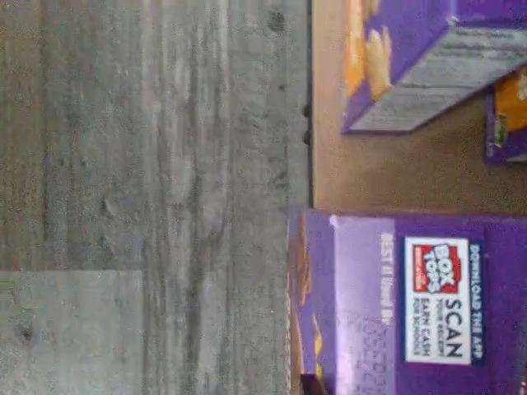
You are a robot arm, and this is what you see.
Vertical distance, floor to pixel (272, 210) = 0 mm.
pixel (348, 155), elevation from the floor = 71 mm.
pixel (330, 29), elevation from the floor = 70 mm.
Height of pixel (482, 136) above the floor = 74 mm.
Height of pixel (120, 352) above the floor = 0 mm.
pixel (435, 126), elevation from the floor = 73 mm.
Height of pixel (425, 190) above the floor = 72 mm.
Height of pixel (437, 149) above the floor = 73 mm.
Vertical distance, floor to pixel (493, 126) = 88 mm.
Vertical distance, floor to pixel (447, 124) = 73 mm.
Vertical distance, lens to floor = 424 mm.
